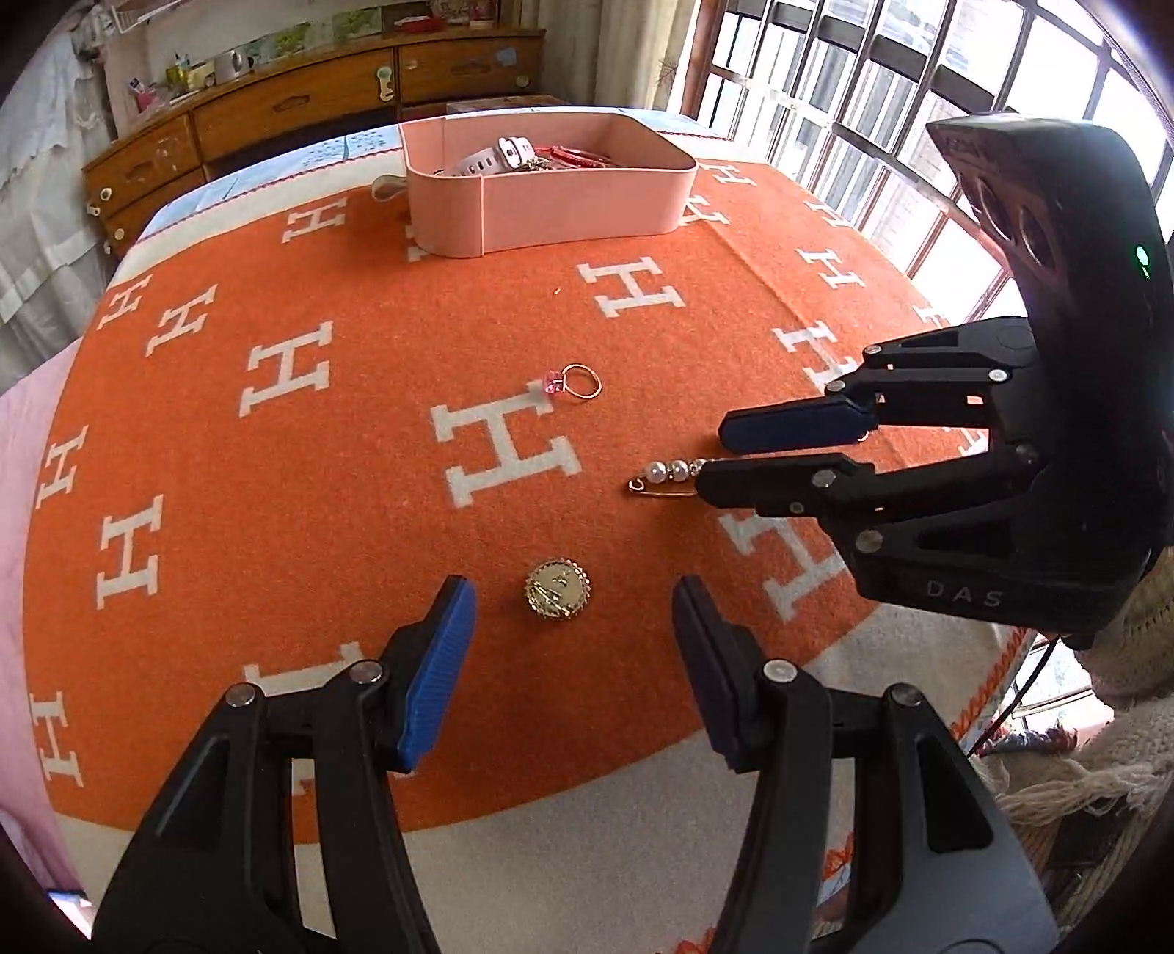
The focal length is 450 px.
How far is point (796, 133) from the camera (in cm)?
56.8
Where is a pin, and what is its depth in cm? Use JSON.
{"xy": [668, 477], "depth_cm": 15.9}
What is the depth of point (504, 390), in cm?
17.6
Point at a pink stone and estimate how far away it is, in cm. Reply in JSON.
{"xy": [575, 381], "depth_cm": 18.2}
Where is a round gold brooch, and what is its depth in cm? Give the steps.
Position in the image: (555, 589)
Endpoints: (534, 612), (580, 566)
Apparent size = sqrt((580 - 534)^2 + (612 - 566)^2) = 65 px
Real size ≈ 2.0 cm
Distance = focal length * real size / apparent size = 450 * 2.0 / 65 = 13.8 cm
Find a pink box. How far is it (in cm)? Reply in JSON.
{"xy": [588, 197], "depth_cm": 21.4}
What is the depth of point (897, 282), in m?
0.285
